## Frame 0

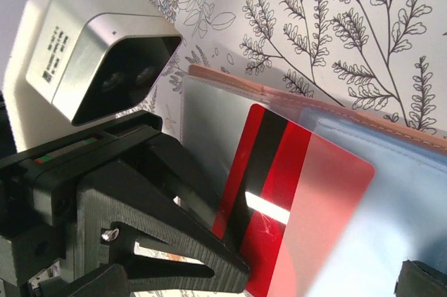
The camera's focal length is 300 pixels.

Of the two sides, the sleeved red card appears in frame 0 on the right.
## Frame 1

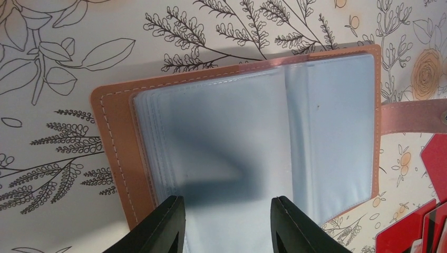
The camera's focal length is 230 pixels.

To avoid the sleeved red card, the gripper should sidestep left.
